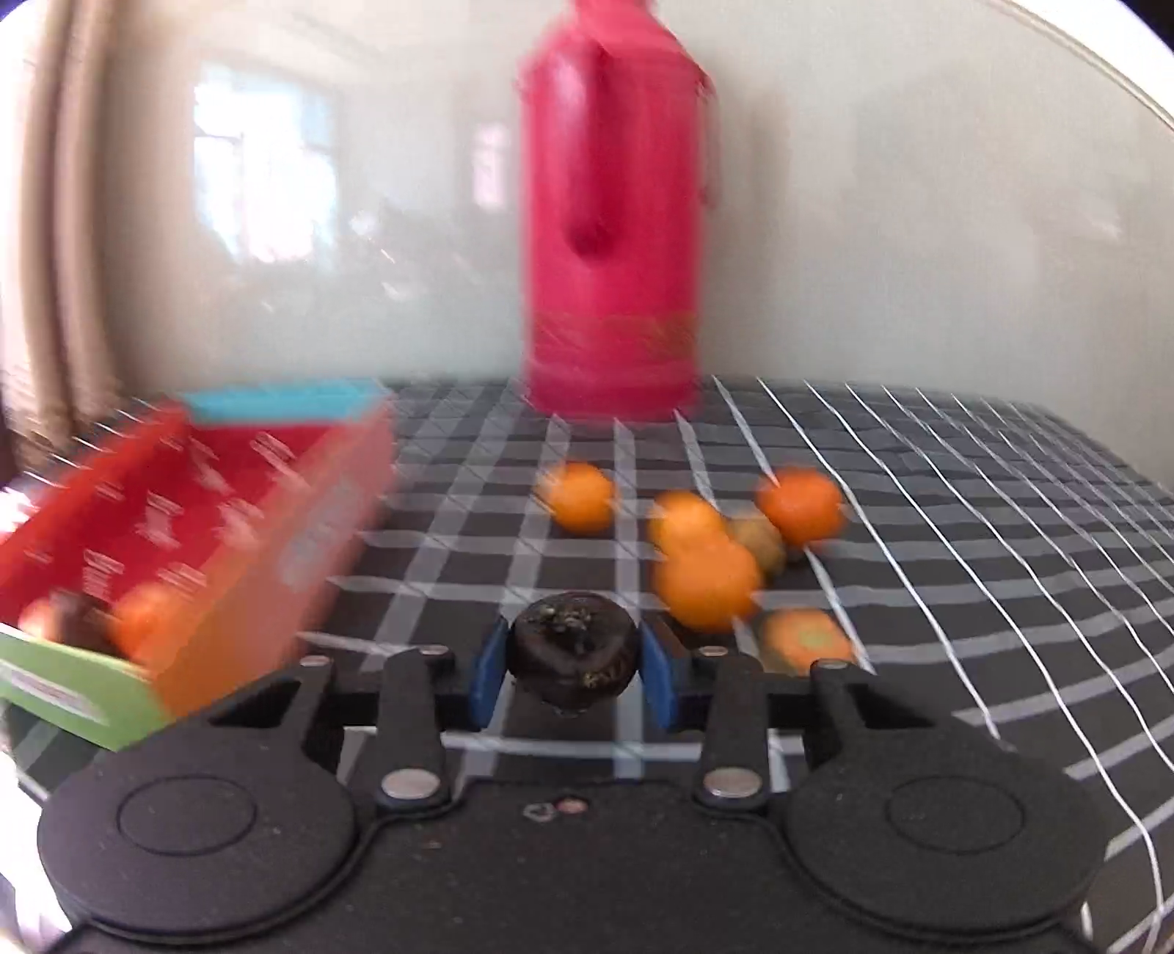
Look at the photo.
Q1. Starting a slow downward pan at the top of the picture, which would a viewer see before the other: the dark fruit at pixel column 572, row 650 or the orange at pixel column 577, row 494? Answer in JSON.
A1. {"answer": "the orange"}

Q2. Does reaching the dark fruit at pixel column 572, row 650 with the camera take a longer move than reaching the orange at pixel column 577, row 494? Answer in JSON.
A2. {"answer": "no"}

